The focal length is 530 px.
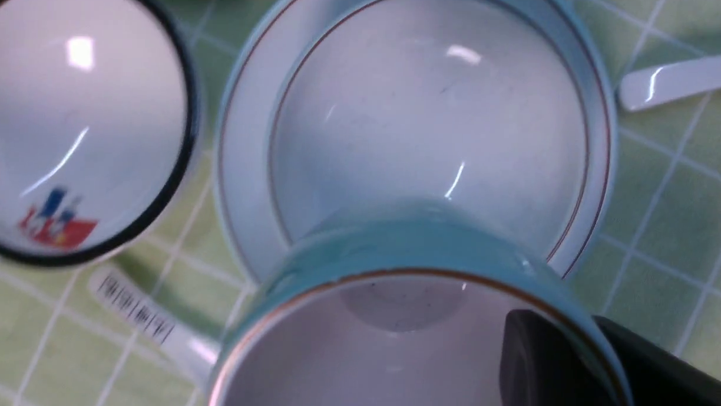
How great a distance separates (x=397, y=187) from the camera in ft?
0.81

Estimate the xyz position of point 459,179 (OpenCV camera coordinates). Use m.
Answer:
(0.046, -0.011, 0.247)

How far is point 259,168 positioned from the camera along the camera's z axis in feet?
0.80

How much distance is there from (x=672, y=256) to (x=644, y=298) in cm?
2.3

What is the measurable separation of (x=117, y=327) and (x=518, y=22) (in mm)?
235

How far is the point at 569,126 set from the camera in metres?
0.24

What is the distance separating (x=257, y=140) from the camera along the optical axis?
244 mm

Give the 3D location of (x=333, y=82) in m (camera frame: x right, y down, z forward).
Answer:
(-0.013, -0.056, 0.248)

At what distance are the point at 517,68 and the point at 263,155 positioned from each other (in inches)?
4.85

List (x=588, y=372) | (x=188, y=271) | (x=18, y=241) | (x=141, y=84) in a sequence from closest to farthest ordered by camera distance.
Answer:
1. (x=588, y=372)
2. (x=18, y=241)
3. (x=141, y=84)
4. (x=188, y=271)

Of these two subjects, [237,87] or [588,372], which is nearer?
[588,372]

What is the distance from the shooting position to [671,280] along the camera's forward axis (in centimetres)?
24.6

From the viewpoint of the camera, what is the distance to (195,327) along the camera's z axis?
0.25 metres

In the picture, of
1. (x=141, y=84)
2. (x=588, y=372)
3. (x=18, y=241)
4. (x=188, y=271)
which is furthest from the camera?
(x=188, y=271)

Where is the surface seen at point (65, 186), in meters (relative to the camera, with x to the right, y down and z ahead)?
(-0.126, -0.007, 0.229)

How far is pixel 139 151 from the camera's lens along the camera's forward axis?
0.23 m

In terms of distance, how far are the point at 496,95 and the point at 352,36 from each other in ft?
0.23

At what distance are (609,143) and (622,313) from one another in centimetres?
7.9

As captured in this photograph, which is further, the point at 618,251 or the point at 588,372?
the point at 618,251

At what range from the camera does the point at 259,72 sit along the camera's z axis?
0.793ft

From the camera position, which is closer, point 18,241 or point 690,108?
point 18,241

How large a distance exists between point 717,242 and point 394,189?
15.1 centimetres

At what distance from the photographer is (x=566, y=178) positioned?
23.9 centimetres
